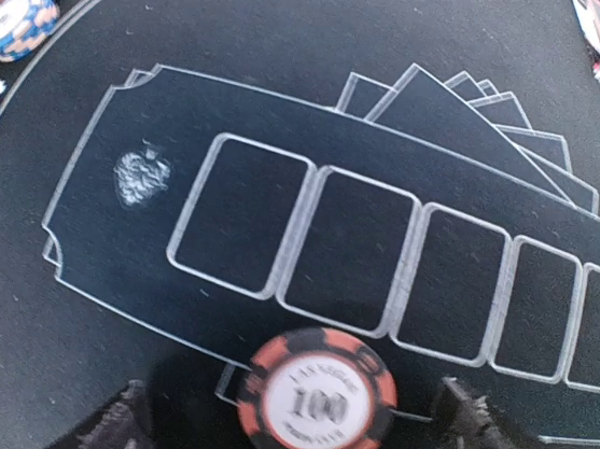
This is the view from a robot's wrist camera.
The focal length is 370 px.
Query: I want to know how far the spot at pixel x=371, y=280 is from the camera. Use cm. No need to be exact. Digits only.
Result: 11
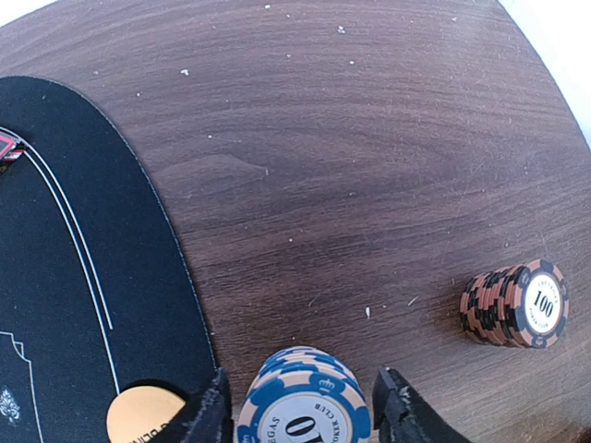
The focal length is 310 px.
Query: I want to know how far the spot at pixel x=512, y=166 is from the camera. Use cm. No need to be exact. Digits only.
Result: 17
